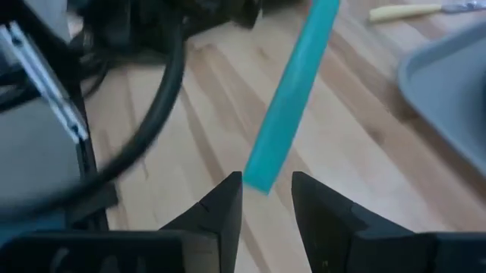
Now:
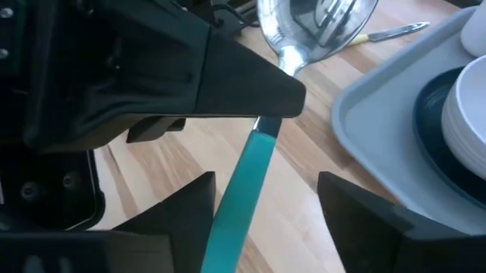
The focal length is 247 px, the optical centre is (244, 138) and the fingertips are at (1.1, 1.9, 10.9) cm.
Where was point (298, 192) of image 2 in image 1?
[358, 138]
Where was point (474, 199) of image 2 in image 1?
out of view
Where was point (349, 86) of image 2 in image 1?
[415, 50]
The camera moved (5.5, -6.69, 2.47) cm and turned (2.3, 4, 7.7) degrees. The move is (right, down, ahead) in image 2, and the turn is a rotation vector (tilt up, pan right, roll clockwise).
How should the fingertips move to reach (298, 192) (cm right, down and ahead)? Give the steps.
In image 1: (358, 138)
Lens distortion: small
Corrected for the turn = (358, 138) rotated by (-2.3, -4, -7.7) degrees = (337, 134)
Disparity in y = 134 - 192 = -58 px
Pixels from centre = 134 - 138 = -4 px
Depth = (focal length * move down - pixels from centre * move ahead) / disparity = (247 * (-6.69) - (-4) * 2.47) / (-58) = (-1652.43 - (-9.88)) / (-58) = -1642.55 / (-58) = 28.3 cm
Right of the camera = (x - centre x) * depth / focal length = (298 - 244) * 28.3 / 247 = 6.2 cm
Down from the camera = (y - centre y) * depth / focal length = (192 - 138) * 28.3 / 247 = 6.2 cm
From the fingertips = (right, down, depth) - fingertips = (6.2, 6.2, 28.3) - (1.1, 1.9, 10.9) = (5.1, 4.3, 17.4) cm
Between the fingers? no
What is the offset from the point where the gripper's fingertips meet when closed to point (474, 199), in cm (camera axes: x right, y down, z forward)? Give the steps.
In image 1: out of view, so can't triangulate
Estimated depth ~ 23.1 cm
Right of the camera ~ 21.9 cm
Down from the camera ~ 5.8 cm
From the fingertips = (right, down, depth) - fingertips = (21.9, 5.8, 23.1) - (1.1, 1.9, 10.9) = (20.8, 3.9, 12.2) cm
Between the fingers? no
